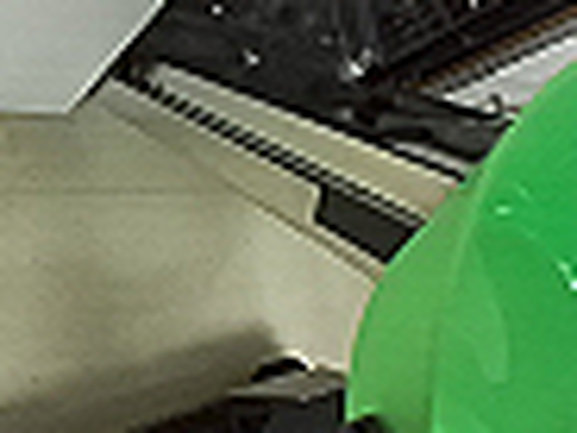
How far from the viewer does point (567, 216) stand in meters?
0.203

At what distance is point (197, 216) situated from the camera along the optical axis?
41.64 inches

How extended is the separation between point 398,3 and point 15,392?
913 millimetres

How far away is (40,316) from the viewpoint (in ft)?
2.807

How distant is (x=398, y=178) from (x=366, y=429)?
0.881ft

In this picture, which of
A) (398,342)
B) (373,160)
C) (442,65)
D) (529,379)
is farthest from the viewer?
(442,65)

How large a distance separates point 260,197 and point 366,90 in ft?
2.079

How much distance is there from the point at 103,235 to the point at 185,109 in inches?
16.31

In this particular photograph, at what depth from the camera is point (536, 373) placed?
0.660 feet

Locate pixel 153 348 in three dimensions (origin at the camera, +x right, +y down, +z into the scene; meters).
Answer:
(-0.223, 0.217, 0.947)

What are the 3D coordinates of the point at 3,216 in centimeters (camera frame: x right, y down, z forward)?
(-43.2, 0.0, 85.5)

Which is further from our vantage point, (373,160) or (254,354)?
(254,354)

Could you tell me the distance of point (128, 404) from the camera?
0.903m

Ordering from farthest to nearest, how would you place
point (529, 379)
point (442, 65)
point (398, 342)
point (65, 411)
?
point (442, 65)
point (65, 411)
point (529, 379)
point (398, 342)

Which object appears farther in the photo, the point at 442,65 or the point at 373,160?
the point at 442,65

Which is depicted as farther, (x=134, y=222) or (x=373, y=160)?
(x=134, y=222)

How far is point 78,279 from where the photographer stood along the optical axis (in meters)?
0.899

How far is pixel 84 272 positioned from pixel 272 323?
0.373 m

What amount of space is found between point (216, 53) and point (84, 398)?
580 mm

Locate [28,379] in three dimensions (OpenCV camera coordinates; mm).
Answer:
(-377, 236, 828)

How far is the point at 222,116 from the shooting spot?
21.80 inches

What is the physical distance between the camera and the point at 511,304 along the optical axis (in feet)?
0.668

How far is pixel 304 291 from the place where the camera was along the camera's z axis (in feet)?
3.836
